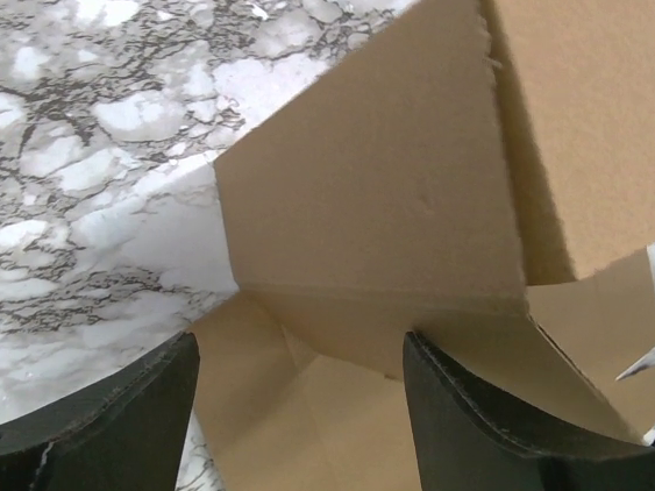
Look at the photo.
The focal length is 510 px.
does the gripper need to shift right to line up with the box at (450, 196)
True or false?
true
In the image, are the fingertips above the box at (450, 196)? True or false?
false
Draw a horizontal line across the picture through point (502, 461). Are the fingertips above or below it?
above
